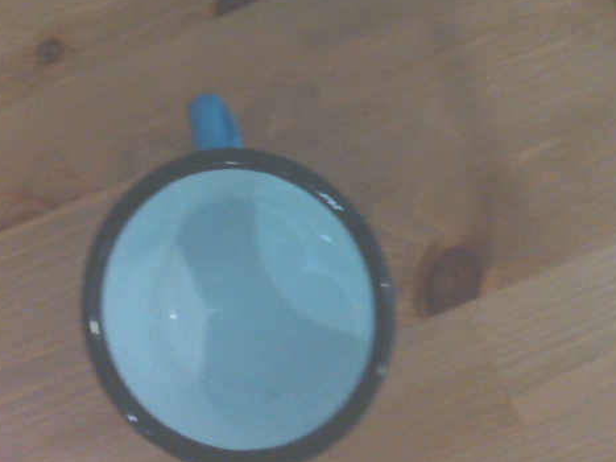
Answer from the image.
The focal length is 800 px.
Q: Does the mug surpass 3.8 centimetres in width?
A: Yes.
